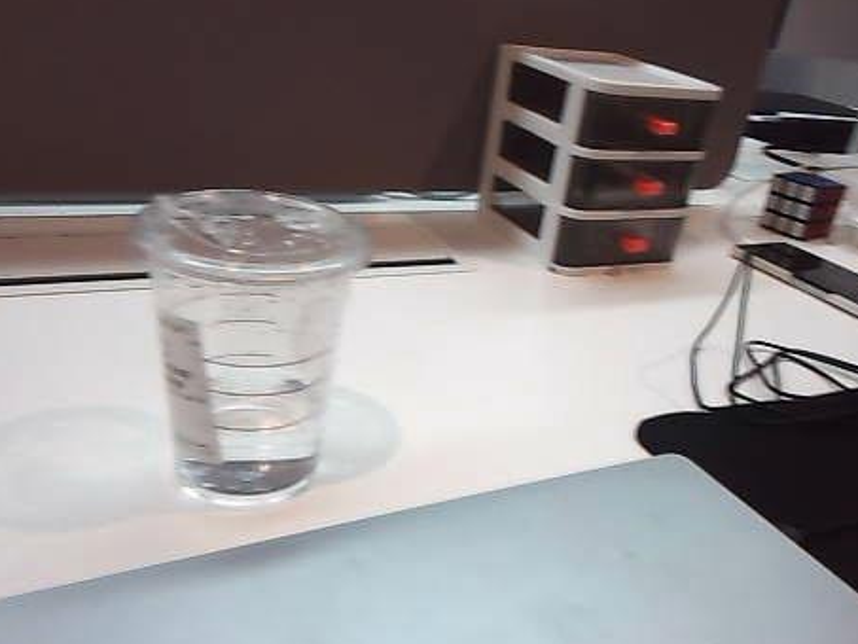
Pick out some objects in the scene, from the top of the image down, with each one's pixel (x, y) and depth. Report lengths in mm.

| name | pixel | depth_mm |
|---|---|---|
| Rubik's cube | [800, 205] | 911 |
| clear plastic cup | [250, 286] | 329 |

